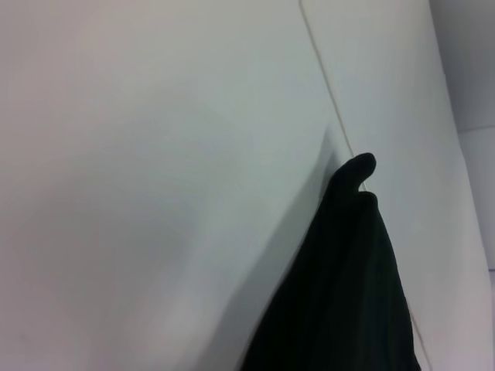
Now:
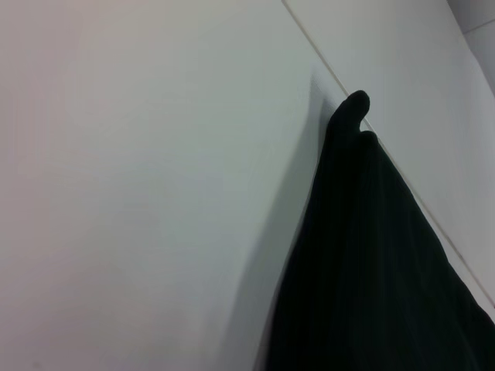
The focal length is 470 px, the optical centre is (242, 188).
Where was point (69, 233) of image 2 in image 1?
[83, 211]
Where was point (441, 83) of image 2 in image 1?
[432, 171]
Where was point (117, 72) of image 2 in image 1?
[161, 73]
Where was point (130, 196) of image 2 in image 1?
[146, 193]
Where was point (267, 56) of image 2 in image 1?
[292, 100]
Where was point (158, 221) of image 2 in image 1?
[165, 224]
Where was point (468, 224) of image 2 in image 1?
[432, 311]
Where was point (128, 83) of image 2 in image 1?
[168, 86]
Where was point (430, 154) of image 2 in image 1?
[412, 234]
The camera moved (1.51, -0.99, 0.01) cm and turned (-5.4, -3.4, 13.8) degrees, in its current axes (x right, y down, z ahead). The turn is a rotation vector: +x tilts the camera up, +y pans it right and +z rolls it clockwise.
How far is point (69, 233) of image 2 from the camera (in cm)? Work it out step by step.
In image 1: (83, 211)
Lens distortion: small
Without the rotation = (83, 211) rotated by (5.4, 3.4, -13.8) degrees = (118, 200)
Shift in x = 118 - 69 = 49 px
Pixels from centre = 118 - 242 = -124 px
Depth = (focal length · move right - pixels from centre · move ahead) / shift = (470 · 1.51 - (-124) · 0.01) / 49 = (709.7 - (-1.24)) / 49 = 710.94 / 49 = 14.5 cm
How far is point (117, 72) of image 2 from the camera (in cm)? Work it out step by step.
In image 1: (161, 73)
Lens distortion: small
Without the rotation = (161, 73) rotated by (5.4, 3.4, -13.8) degrees = (157, 47)
Shift in x = 157 - 117 = 40 px
Pixels from centre = 157 - 242 = -85 px
Depth = (focal length · move right - pixels from centre · move ahead) / shift = (470 · 1.51 - (-85) · 0.01) / 40 = (709.7 - (-0.85)) / 40 = 710.55 / 40 = 17.8 cm
